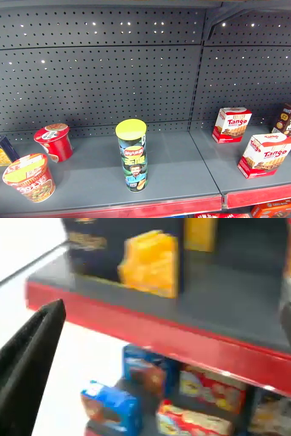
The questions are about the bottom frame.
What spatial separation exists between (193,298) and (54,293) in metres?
0.18

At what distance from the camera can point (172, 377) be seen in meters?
0.68

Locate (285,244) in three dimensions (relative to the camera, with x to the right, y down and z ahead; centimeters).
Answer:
(21.4, -12.7, 41.6)

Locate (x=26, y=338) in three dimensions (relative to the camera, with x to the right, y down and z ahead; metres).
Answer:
(-0.044, 0.004, 0.105)

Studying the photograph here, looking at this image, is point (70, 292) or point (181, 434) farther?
point (181, 434)

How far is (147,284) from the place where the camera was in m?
0.32

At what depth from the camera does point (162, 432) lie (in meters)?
0.61

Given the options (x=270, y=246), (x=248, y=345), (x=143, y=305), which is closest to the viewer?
(x=248, y=345)

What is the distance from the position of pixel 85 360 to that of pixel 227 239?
3.571 ft

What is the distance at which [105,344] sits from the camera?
1470 mm

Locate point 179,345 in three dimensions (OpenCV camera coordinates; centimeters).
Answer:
(3.6, 2.0, 29.4)

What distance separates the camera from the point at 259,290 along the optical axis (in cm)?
32.7

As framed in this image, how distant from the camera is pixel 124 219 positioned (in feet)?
0.95

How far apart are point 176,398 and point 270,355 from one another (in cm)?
44.6

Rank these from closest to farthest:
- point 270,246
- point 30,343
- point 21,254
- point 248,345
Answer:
point 30,343, point 248,345, point 270,246, point 21,254

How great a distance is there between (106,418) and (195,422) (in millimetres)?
196

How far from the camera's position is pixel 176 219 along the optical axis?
265mm

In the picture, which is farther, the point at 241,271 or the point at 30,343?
the point at 241,271

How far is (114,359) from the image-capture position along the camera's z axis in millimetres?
1398

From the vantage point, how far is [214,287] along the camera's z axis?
0.34 meters

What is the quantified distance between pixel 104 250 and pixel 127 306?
0.07 m

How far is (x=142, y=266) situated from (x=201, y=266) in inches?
4.20

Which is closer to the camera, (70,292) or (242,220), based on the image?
(70,292)
